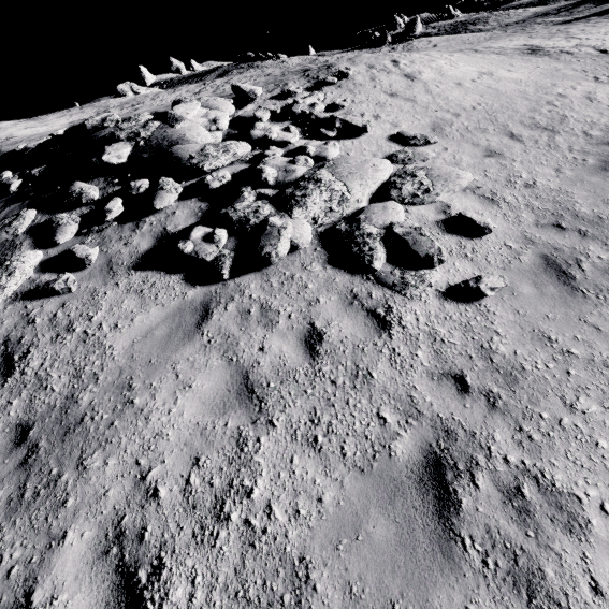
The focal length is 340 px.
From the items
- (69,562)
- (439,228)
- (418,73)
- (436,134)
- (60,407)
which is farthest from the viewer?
(418,73)

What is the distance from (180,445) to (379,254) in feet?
13.6

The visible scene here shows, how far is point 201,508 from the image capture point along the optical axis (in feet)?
12.2

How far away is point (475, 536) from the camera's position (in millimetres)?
3154

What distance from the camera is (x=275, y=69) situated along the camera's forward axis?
34806mm

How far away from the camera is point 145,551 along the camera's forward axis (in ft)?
11.5

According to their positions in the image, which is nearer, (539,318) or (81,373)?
(539,318)

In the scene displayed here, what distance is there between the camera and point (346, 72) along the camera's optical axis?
1239cm

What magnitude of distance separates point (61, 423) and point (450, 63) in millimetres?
18601

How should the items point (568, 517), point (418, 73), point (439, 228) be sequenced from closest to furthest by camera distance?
point (568, 517)
point (439, 228)
point (418, 73)

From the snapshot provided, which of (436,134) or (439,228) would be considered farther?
(436,134)

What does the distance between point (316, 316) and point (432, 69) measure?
13.5 metres

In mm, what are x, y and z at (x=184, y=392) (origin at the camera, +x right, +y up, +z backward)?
(-1621, -1190, -4738)

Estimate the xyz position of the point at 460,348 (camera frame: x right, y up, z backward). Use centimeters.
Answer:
(217, -61, -471)

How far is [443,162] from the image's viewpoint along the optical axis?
26.8 feet

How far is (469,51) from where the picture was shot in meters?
20.8

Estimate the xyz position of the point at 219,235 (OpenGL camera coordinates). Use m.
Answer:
(-1.60, 1.32, -6.60)

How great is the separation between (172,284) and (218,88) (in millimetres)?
25202

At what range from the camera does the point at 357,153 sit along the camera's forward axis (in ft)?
28.5

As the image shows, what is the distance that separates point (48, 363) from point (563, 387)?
7.25 metres

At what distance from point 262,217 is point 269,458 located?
4.44 metres

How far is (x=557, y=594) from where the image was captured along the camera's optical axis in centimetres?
278

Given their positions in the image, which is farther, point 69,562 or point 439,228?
point 439,228
